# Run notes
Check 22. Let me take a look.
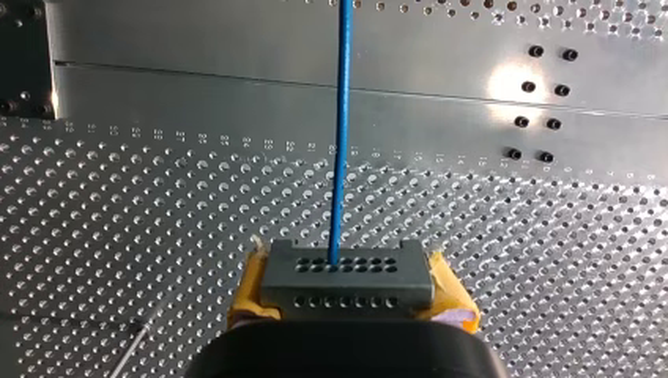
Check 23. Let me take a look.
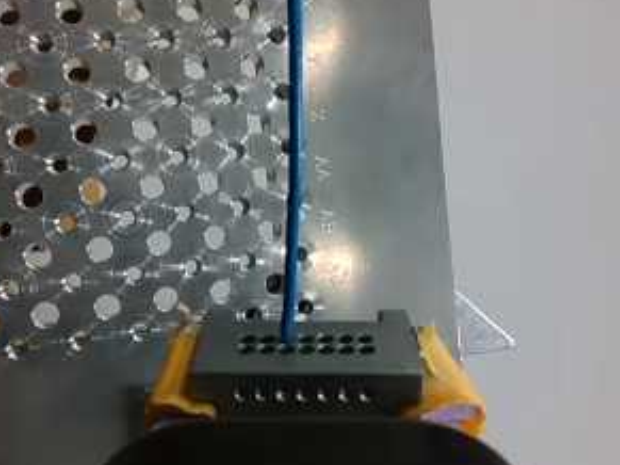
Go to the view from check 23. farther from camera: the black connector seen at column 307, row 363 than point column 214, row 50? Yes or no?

No

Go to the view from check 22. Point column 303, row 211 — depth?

45.6 centimetres or so.

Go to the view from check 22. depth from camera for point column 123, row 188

Estimated at 44.9 centimetres.

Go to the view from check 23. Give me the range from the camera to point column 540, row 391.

Somewhere near 28.5 centimetres.

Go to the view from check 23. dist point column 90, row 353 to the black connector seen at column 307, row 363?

13.1 centimetres or so.

